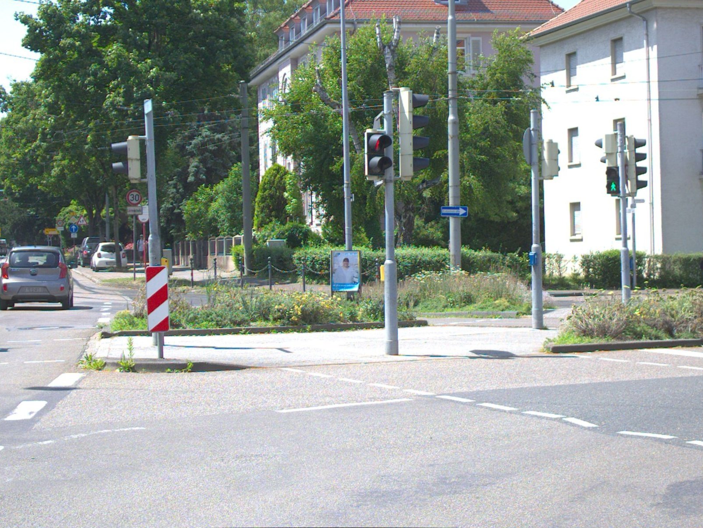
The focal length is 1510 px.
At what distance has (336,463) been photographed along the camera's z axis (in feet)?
33.1

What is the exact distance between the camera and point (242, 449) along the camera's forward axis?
10.7 meters

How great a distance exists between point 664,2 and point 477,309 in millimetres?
25084

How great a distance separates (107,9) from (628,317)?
1430 inches

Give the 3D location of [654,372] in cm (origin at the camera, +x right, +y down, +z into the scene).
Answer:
(338, 120, 1687)

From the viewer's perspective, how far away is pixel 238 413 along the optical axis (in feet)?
42.5

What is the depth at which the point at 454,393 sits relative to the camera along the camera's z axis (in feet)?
48.2

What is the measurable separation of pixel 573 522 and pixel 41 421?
5.76 meters

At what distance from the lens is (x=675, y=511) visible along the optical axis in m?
8.46

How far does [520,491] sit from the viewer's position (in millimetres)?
9045

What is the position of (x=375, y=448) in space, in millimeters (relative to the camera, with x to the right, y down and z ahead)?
(176, 1311, 10822)

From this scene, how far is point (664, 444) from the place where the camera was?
36.3 feet

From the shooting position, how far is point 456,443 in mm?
11114

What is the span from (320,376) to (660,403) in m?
4.17

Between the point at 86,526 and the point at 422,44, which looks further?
the point at 422,44

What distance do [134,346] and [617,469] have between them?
462 inches

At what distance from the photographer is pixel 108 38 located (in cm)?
5218

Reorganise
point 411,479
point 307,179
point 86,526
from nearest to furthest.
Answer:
point 86,526 → point 411,479 → point 307,179

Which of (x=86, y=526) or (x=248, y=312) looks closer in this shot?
(x=86, y=526)

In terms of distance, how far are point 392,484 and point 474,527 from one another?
1.40m

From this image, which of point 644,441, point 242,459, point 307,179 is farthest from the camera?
point 307,179

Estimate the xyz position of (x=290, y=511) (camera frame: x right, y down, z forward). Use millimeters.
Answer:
(-335, 1360, 8321)

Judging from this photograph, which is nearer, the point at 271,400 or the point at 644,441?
the point at 644,441
